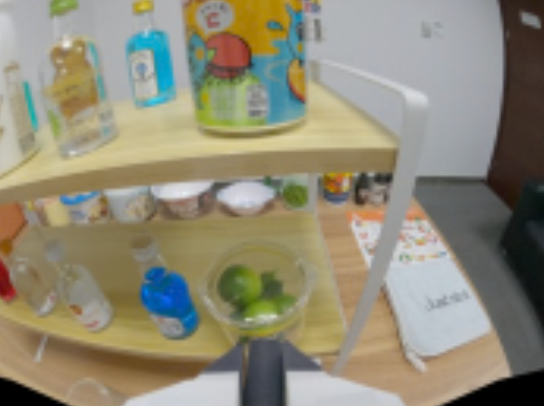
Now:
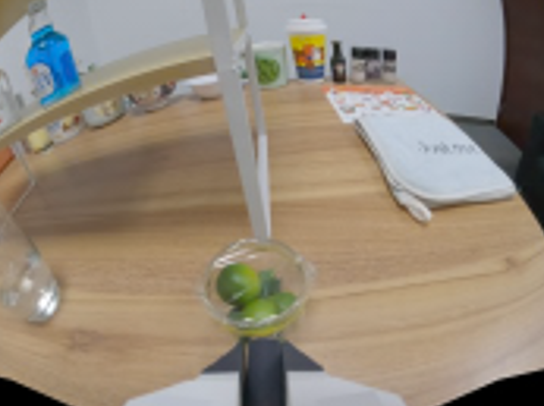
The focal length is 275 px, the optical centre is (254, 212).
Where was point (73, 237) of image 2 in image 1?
[153, 377]
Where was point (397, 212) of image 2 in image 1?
[404, 364]
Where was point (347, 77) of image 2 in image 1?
[368, 199]
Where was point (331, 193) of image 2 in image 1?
[362, 352]
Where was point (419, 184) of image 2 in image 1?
[422, 346]
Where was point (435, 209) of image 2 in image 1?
[429, 360]
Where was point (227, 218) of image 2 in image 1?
hidden
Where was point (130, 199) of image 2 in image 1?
hidden
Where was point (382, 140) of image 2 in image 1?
[400, 300]
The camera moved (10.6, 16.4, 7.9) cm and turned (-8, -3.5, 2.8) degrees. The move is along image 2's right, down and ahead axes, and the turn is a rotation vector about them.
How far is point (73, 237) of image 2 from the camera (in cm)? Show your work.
Match in image 1: (153, 377)
Lens distortion: too large to triangulate
Estimated depth ≈ 28.2 cm
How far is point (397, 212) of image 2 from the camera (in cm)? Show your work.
Match in image 1: (404, 364)
Lens distortion: too large to triangulate
Estimated depth ≈ 24.1 cm
